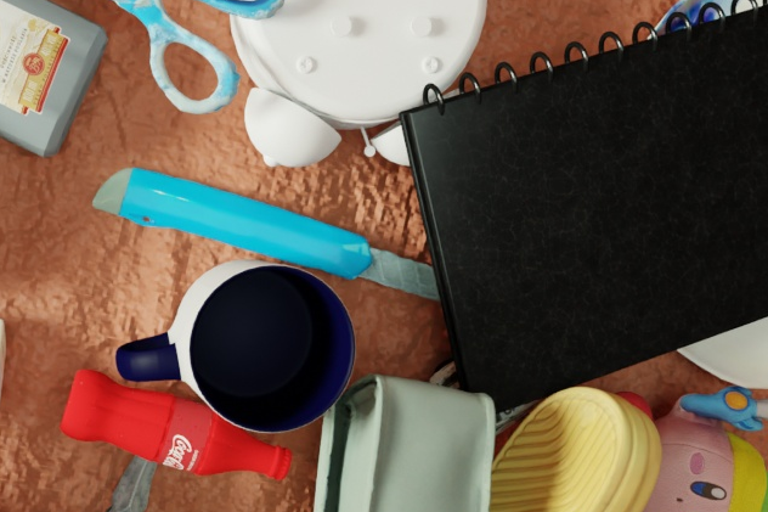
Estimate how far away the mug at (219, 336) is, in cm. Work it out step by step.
Endpoints: (115, 352), (354, 352)
Real size ≈ 12.0 cm
Size in pixels = 354 − 115 = 239 px
Focal length ≈ 1120 px
Distance from the camera = focal length × real size / size in pixels = 1120 × 12.0 / 239 = 56.2 cm
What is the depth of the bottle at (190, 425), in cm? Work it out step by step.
Endpoints: (67, 400), (289, 466)
Real size ≈ 11.9 cm
Size in pixels = √((289 − 67)² + (466 − 400)²) = 232 px
Distance from the camera = focal length × real size / size in pixels = 1120 × 11.9 / 232 = 57.4 cm
